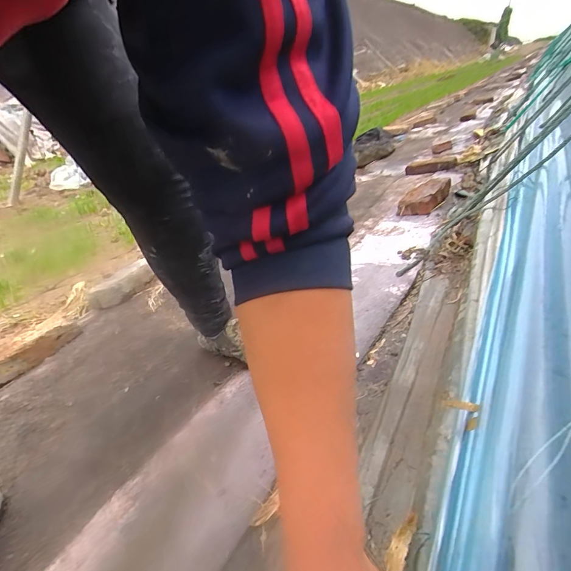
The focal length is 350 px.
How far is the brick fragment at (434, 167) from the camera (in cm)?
159.9
